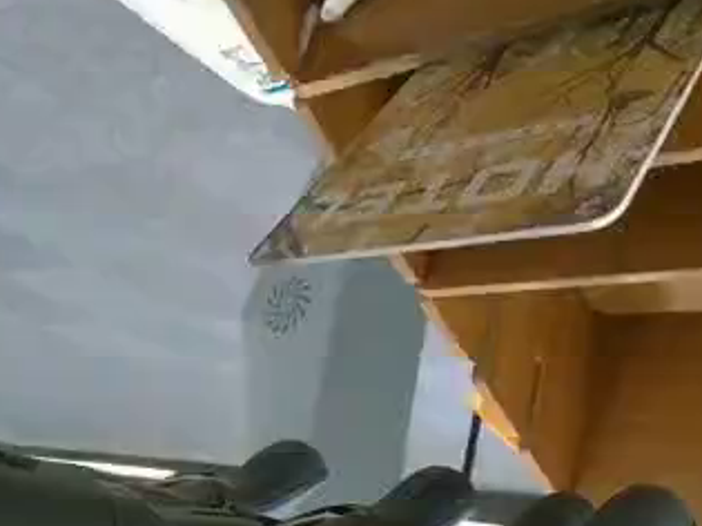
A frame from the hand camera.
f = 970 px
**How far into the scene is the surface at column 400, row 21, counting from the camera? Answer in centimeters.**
16.9 centimeters

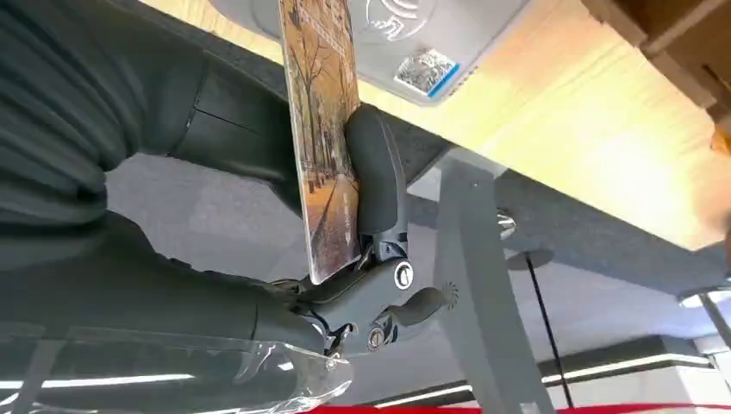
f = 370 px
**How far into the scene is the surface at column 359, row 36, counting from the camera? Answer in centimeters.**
16.3 centimeters

